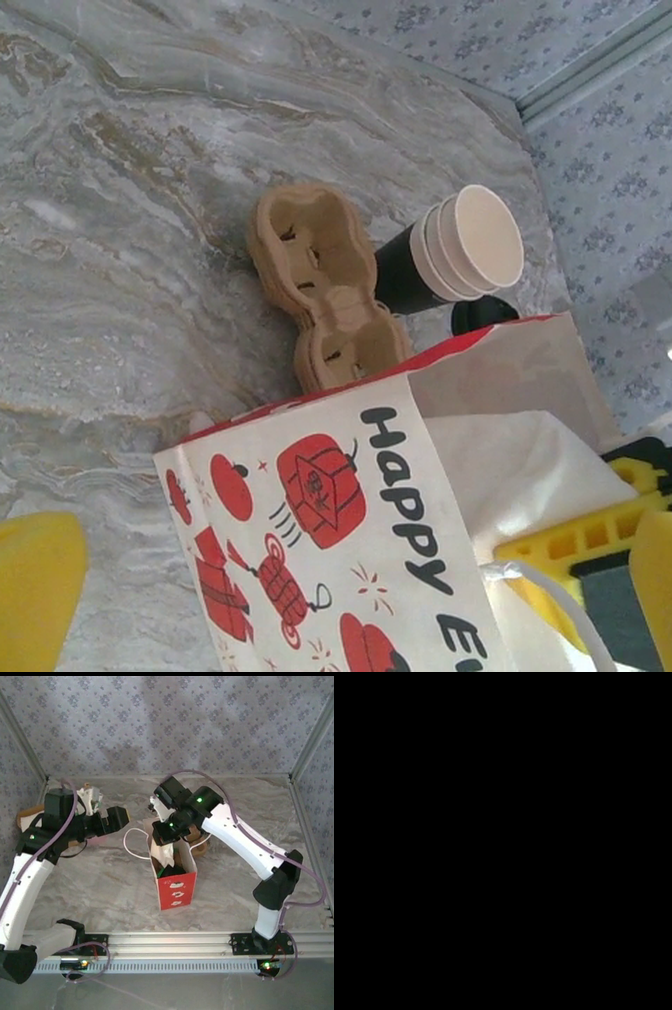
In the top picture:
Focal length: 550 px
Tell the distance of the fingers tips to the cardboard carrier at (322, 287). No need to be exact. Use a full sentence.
The cardboard carrier at (322, 287) sits 37 centimetres from the gripper's fingertips.
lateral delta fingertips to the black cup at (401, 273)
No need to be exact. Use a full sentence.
Seen from the wrist camera, the black cup at (401, 273) is offset from the fingertips by 4 centimetres to the right.
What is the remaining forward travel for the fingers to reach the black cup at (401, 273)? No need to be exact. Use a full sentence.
The gripper's remaining advance to be level with the black cup at (401, 273) is 38 centimetres.
